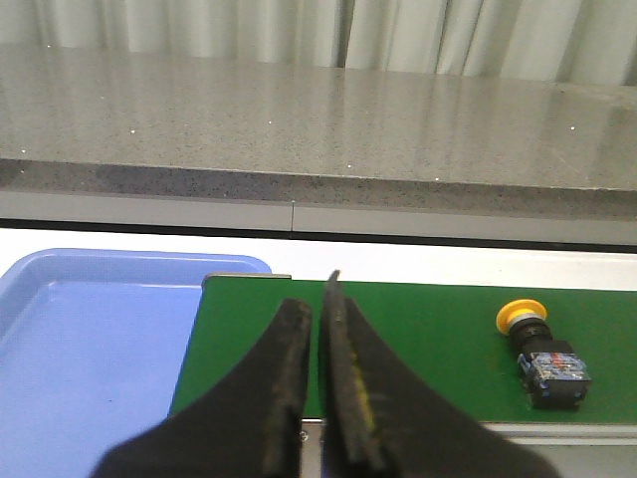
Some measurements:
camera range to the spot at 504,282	58.7 centimetres
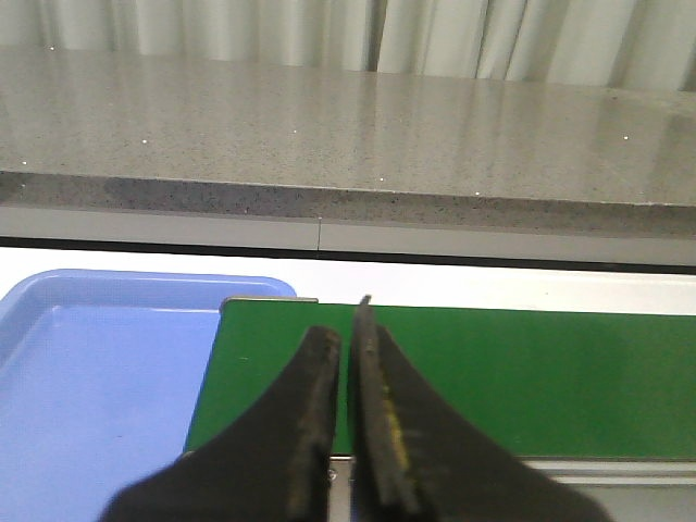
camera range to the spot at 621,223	61.9 centimetres
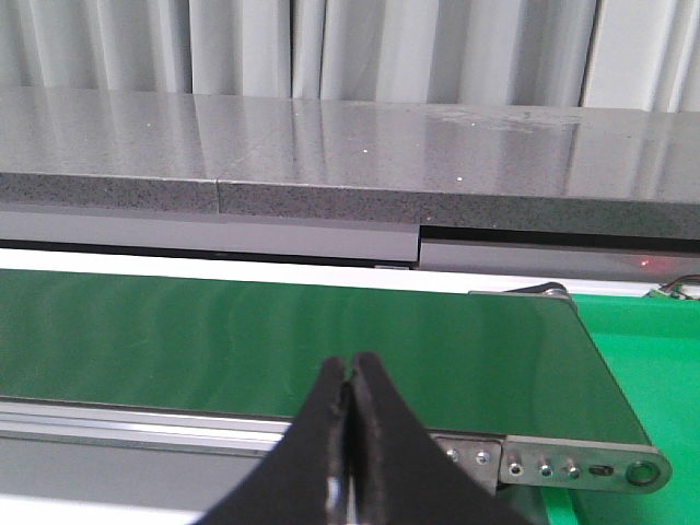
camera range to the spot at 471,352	34.1 centimetres
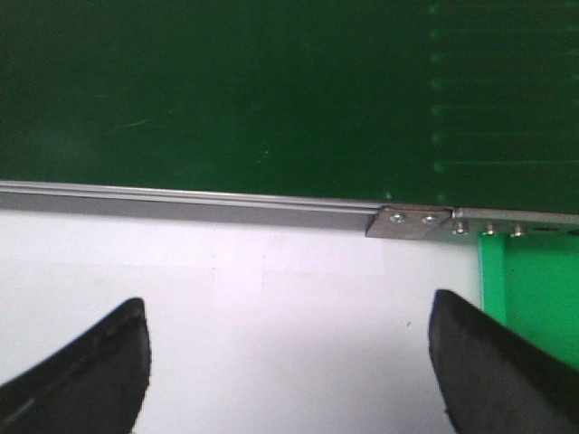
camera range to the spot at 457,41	24.0 centimetres
